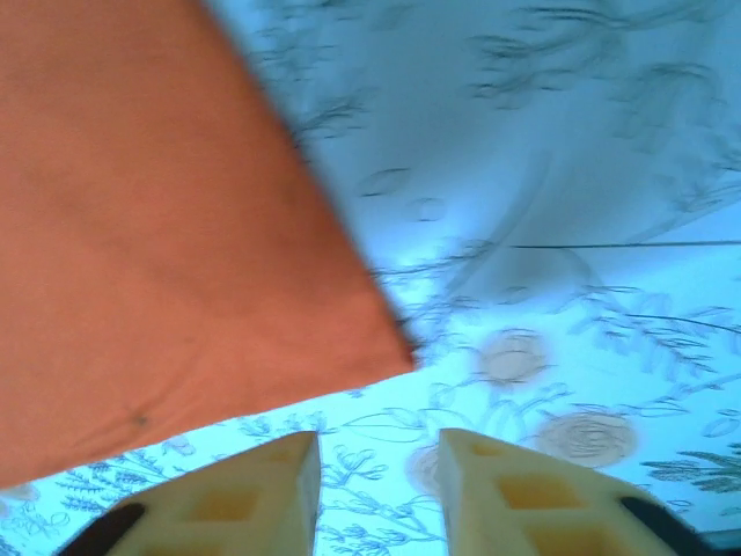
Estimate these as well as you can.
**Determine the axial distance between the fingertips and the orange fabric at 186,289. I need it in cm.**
4.3 centimeters.

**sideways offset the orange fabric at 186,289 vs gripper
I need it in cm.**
Left: 5.3 centimeters.

